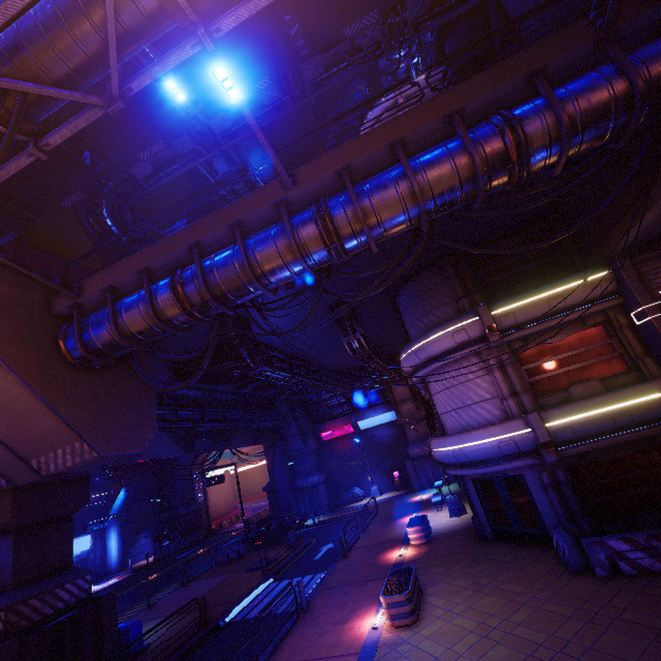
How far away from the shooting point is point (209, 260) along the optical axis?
10109mm

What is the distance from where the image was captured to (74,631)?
1205 centimetres

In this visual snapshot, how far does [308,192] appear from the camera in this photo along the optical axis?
9.45 metres

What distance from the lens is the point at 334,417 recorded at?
127 feet

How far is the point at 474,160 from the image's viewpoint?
26.1ft

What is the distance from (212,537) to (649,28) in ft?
172

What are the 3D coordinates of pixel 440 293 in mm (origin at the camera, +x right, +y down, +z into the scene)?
(5283, -1761, 15875)

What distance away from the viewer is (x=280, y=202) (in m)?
9.38

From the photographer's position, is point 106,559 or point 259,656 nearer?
point 259,656

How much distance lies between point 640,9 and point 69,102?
54.7ft

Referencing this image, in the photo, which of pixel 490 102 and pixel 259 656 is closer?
pixel 490 102

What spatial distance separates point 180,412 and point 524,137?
22452mm

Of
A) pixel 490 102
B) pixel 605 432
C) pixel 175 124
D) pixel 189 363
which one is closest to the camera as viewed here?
pixel 490 102

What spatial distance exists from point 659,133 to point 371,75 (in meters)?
69.3

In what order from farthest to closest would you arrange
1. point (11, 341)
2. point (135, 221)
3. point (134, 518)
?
1. point (134, 518)
2. point (135, 221)
3. point (11, 341)

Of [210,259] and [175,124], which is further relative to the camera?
[175,124]

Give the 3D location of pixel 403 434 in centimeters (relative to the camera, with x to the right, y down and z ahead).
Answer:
(801, 1141, 3634)

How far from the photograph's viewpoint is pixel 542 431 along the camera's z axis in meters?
12.1

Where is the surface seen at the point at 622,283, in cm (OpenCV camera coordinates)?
(1099, -177, 1245)

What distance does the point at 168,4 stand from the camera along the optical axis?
641 centimetres

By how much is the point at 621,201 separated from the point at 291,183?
1053 cm

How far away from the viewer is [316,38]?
39.0 feet

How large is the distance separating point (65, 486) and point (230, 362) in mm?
8668
